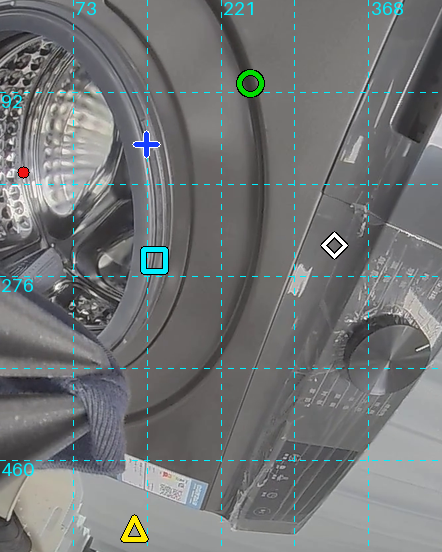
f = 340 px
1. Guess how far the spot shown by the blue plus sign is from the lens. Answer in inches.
It's roughly 8.7 inches from the lens.
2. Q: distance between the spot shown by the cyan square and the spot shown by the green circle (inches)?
~5.1 inches
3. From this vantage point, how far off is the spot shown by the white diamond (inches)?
8.0 inches from the camera.
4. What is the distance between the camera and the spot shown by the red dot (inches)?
Roughly 21.9 inches from the viewpoint.
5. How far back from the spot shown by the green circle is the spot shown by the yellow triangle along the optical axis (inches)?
I'd say 53.9 inches.
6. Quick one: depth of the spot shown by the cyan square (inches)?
Roughly 9.8 inches.
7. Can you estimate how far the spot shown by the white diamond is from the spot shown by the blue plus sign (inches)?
Best guess: 5.2 inches.
